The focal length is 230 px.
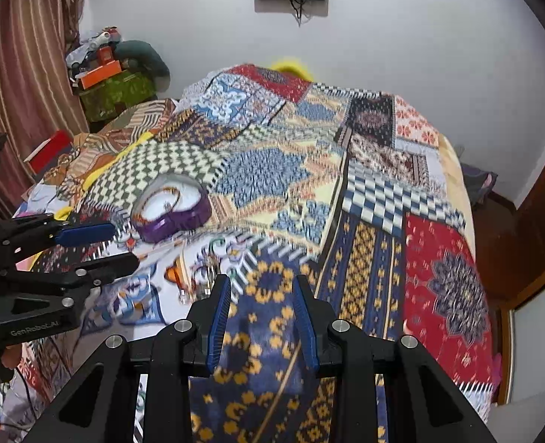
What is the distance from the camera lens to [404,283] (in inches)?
7.91

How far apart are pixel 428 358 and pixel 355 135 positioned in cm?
45.2

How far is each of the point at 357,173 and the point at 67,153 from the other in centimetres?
109.0

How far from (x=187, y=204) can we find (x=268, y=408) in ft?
0.737

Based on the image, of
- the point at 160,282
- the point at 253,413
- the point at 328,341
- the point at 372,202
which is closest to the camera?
the point at 328,341

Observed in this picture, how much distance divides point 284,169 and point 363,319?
0.703 ft

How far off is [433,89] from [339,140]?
1189 millimetres

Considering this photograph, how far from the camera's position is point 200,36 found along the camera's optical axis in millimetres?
1084

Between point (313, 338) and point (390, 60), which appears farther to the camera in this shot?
point (390, 60)

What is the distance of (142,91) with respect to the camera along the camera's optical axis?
1.288 meters

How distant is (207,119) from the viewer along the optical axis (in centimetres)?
49.4

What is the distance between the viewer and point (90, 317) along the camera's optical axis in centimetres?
15.0

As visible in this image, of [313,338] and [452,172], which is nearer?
[313,338]

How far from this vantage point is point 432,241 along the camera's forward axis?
23.6cm

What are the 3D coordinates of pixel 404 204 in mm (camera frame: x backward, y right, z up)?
(-274, 177, 23)

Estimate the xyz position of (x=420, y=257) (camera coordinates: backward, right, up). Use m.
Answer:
(-0.223, 0.170, -0.039)

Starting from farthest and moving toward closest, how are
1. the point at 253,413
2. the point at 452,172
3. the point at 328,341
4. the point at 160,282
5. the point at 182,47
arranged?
the point at 182,47, the point at 452,172, the point at 160,282, the point at 253,413, the point at 328,341

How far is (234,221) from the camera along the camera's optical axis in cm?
24.5

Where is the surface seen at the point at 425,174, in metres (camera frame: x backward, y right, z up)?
(-0.431, 0.346, 0.105)

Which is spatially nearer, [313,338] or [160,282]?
[313,338]

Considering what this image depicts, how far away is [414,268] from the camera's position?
0.698ft

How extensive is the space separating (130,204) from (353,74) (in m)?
1.336

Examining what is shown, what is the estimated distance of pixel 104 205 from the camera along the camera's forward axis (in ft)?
1.001
